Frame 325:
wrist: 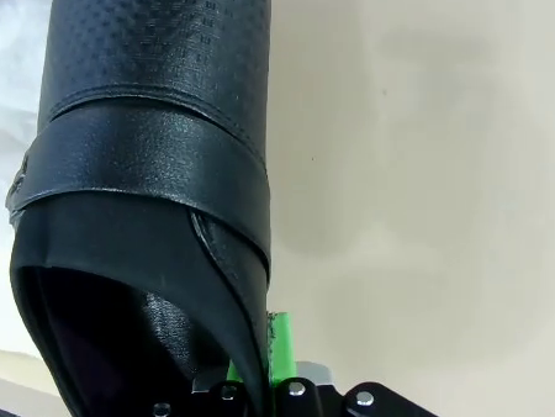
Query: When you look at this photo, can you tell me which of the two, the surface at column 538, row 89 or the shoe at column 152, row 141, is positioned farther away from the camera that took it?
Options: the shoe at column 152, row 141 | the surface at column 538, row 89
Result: the surface at column 538, row 89
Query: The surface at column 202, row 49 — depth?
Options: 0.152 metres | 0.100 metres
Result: 0.100 metres
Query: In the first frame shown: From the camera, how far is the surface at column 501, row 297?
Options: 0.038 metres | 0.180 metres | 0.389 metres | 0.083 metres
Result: 0.389 metres
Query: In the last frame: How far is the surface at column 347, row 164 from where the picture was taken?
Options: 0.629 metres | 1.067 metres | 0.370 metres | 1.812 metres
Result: 0.370 metres
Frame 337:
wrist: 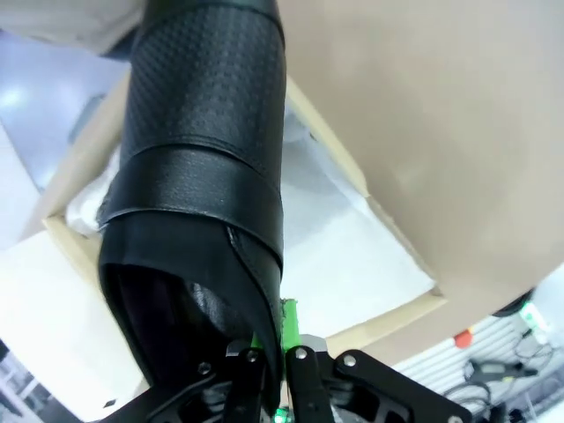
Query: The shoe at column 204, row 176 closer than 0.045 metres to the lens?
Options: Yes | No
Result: No
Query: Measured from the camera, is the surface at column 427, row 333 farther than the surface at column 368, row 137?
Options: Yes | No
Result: Yes
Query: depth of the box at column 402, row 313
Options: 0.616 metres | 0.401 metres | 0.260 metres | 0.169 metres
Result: 0.401 metres
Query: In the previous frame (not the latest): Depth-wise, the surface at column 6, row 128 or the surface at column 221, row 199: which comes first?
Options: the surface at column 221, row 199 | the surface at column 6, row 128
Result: the surface at column 221, row 199
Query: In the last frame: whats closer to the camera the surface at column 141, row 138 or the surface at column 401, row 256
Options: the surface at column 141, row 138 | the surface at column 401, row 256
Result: the surface at column 141, row 138
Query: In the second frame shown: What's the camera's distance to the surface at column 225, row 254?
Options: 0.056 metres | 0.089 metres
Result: 0.089 metres
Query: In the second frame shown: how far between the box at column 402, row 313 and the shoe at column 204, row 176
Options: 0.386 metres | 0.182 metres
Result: 0.386 metres
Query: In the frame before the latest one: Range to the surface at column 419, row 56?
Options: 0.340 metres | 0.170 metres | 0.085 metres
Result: 0.340 metres
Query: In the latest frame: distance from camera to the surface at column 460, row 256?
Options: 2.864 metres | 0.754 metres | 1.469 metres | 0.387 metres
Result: 0.387 metres
